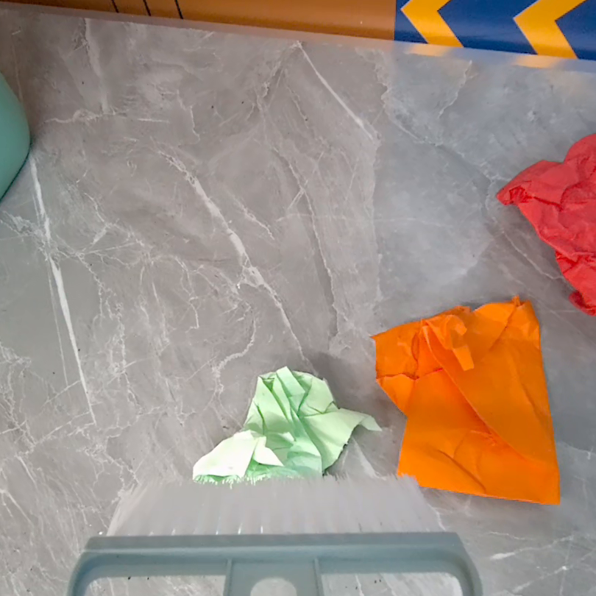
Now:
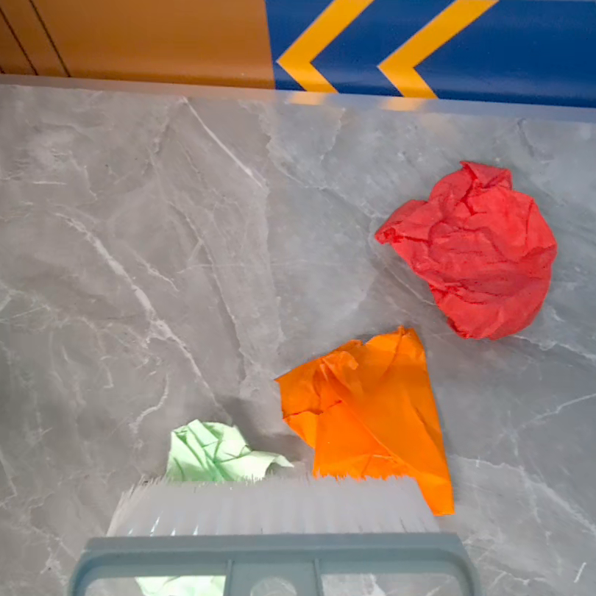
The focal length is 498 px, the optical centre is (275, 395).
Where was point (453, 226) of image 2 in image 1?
[589, 193]
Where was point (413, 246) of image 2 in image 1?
[542, 208]
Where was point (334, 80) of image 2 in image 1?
[461, 32]
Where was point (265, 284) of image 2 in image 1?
[366, 240]
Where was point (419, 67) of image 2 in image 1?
[560, 21]
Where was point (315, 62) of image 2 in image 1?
[442, 12]
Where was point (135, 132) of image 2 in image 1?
[245, 74]
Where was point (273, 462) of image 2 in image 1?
[359, 424]
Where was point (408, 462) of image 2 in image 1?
[510, 442]
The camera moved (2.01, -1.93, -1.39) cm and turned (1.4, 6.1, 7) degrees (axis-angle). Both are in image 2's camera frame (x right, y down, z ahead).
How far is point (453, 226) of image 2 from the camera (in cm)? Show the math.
Same point in image 1: (589, 193)
Lens distortion: small, but non-square pixels can throw off triangulation
Depth: about 31.7 cm
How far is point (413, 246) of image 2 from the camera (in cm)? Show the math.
Same point in image 1: (542, 208)
Lens distortion: small, but non-square pixels can throw off triangulation
Depth: about 30.2 cm
